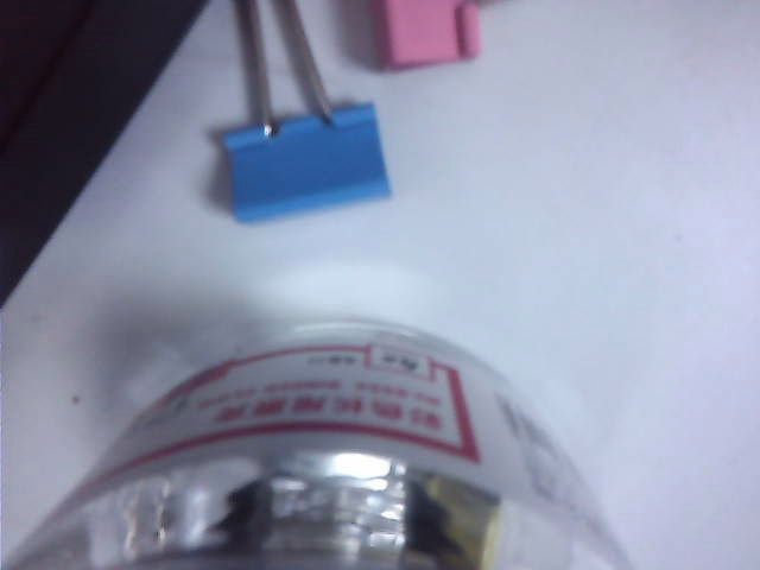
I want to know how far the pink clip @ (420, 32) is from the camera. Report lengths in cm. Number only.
7.8
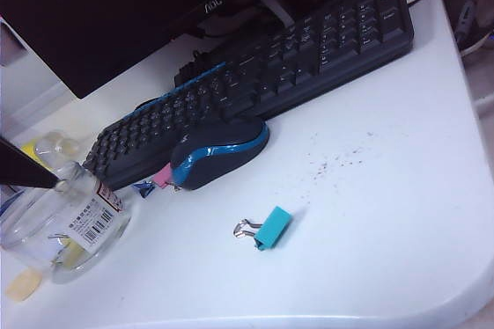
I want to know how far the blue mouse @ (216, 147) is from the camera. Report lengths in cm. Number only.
33.8
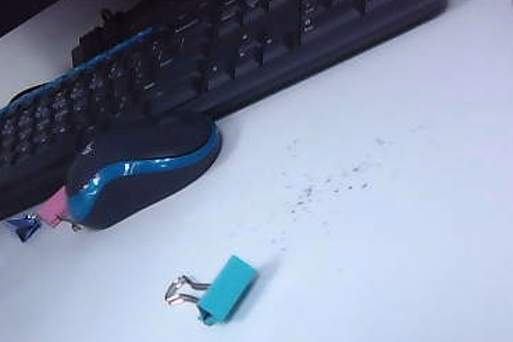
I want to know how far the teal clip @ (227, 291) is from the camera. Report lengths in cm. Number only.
24.3
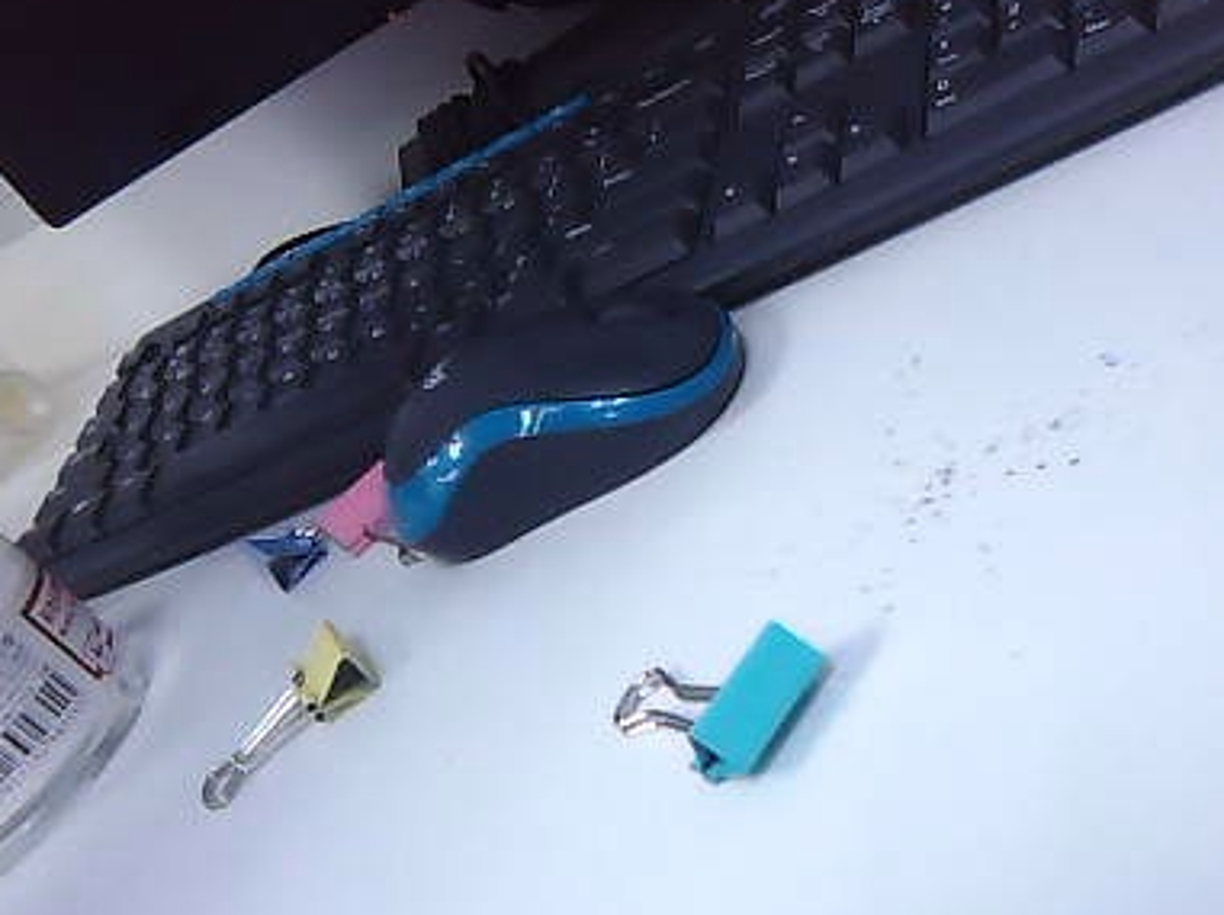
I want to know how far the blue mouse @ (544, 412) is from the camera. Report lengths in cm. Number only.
33.9
